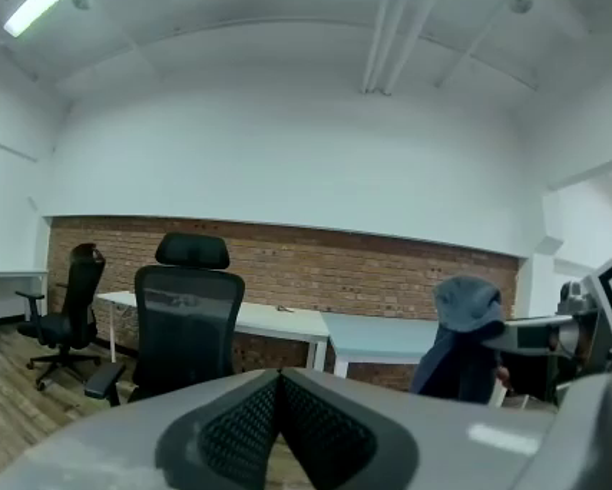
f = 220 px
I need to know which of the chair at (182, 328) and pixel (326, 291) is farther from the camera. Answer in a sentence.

Pixel (326, 291) is farther.

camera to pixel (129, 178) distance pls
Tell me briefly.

Somewhere near 5.2ft.

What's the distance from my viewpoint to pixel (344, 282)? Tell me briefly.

5.5ft, roughly.

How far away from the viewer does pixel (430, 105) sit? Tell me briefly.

5.7ft or so.

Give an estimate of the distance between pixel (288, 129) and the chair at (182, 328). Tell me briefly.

Straight line: 5.3ft.

